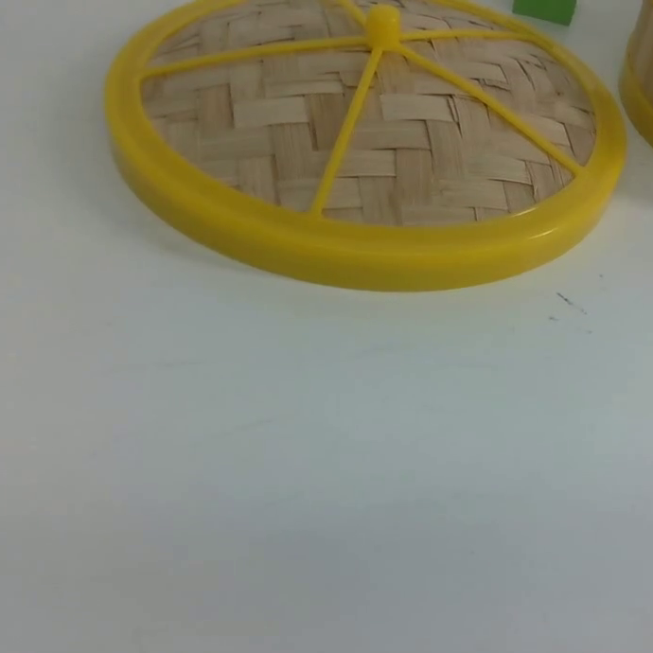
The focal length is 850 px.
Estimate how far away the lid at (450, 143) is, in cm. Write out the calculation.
True size ~ 19.3 cm
Opposite edges: (163, 143), (624, 143)
Apparent size = 624 - 163 = 461 px
Depth = focal length * true size / apparent size = 850 * 19.3 / 461 = 35.6 cm
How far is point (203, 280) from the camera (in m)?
0.298
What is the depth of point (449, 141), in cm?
33.5
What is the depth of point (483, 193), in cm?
32.6
